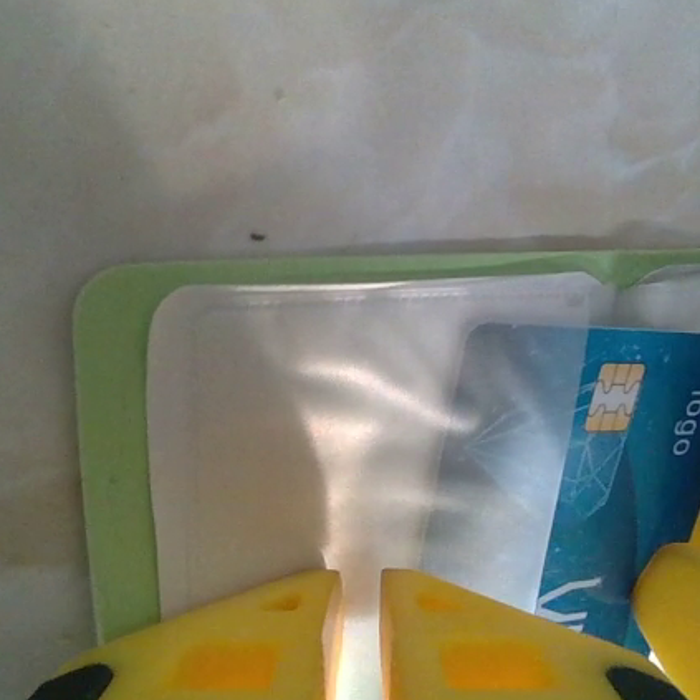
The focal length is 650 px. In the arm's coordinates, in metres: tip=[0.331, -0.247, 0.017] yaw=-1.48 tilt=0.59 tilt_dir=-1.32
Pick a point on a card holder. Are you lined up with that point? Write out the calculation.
Card holder: at (111, 455)
Where the gripper would land: (356, 599)
Gap right in the image ~ -0.030 m
Gap up in the image ~ 0.032 m
Image right, in the arm's axes = (cos(yaw), sin(yaw)) = (cos(-1.48), sin(-1.48)) = (0.091, -0.996)
Image up, in the arm's axes = (-sin(yaw), cos(yaw)) = (0.996, 0.091)
Move = gap right * image right + gap up * image up = -0.030 * (0.091, -0.996) + 0.032 * (0.996, 0.091) = (0.029, 0.033) m
Goal = tip + move = (0.331, -0.247) + (0.029, 0.033) = (0.360, -0.214) m
Distance to move = sqrt(0.029**2 + 0.033**2) = 0.044 m
Lined up (within 0.02 m)? 0.044 >= 0.02, so no
